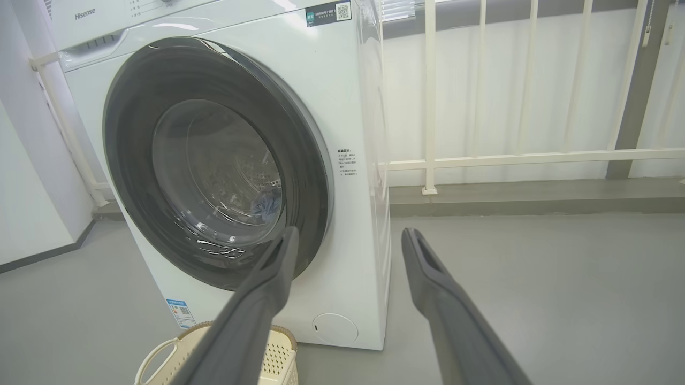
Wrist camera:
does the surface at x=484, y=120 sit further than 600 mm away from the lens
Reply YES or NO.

YES

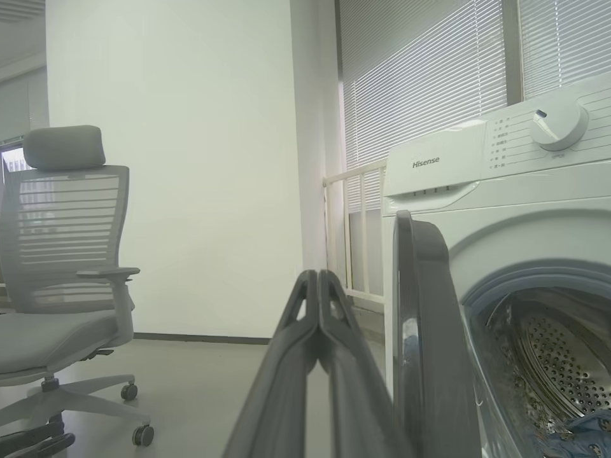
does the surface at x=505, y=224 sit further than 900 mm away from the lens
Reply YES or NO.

NO

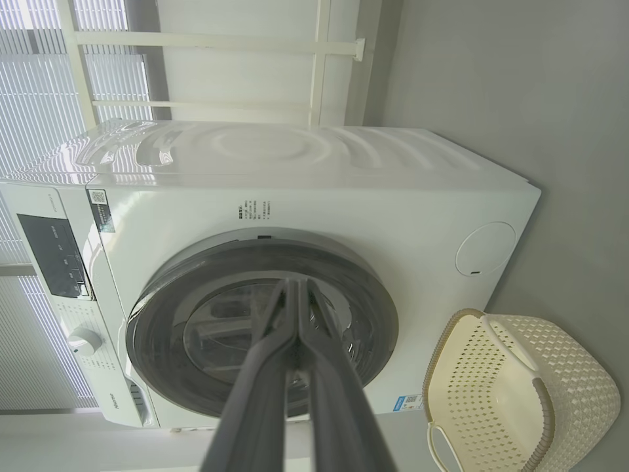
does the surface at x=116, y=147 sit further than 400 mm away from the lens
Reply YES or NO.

YES

